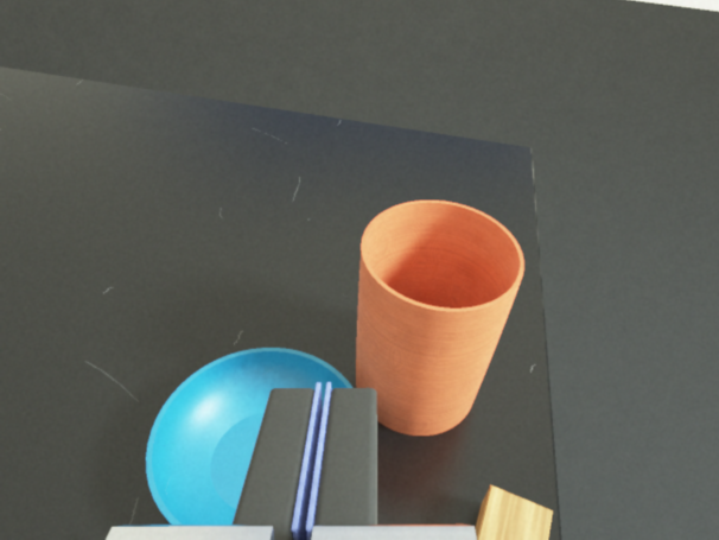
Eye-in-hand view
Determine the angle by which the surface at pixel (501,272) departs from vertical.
0°
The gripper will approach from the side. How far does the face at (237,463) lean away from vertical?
90°
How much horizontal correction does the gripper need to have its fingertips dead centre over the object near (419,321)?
0.151 m
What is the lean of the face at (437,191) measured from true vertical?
90°
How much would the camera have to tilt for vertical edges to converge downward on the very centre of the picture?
45°
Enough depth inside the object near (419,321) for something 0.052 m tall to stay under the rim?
yep
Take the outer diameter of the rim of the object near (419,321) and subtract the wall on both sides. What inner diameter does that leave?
0.076 m
